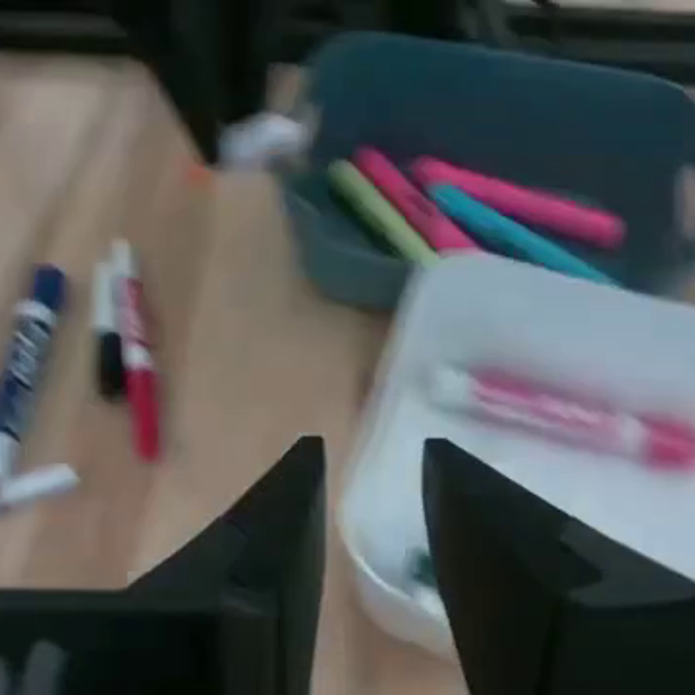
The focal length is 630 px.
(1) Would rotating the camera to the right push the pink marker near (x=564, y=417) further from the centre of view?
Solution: No.
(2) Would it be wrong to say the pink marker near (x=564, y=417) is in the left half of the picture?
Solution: Yes.
